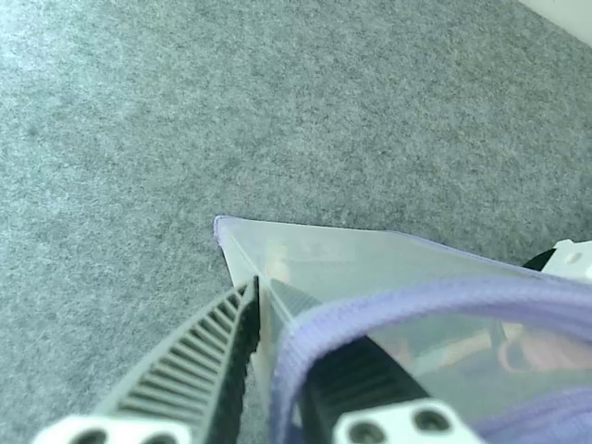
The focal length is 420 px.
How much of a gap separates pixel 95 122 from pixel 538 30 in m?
0.394

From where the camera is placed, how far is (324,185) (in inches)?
11.99

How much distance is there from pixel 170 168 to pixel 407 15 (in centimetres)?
24.2

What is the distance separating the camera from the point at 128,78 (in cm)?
28.9

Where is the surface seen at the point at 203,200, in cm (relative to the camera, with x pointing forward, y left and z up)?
(28.2, 6.1, 1.5)

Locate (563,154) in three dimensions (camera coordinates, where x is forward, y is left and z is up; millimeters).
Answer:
(364, -234, 59)

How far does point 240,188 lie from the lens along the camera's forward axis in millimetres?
289

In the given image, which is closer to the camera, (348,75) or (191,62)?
(191,62)

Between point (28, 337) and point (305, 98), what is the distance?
0.787 feet

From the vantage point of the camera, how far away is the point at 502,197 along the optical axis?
339mm

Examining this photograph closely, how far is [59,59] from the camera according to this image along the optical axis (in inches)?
11.05

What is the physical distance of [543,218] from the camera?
34.3 cm

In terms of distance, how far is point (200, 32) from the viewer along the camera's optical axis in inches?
12.18

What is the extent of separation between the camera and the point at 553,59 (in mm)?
387

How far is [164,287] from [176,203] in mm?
55

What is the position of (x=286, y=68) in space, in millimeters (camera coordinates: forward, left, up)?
(319, 6, 118)

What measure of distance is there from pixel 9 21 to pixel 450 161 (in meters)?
0.332

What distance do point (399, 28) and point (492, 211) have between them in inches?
6.73

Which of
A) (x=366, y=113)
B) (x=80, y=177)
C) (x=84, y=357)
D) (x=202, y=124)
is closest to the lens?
(x=84, y=357)

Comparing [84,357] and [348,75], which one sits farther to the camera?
[348,75]

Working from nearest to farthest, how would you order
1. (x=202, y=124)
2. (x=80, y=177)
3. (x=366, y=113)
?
(x=80, y=177)
(x=202, y=124)
(x=366, y=113)

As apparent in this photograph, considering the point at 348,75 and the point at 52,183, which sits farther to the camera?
the point at 348,75

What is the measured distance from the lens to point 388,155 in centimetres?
32.3
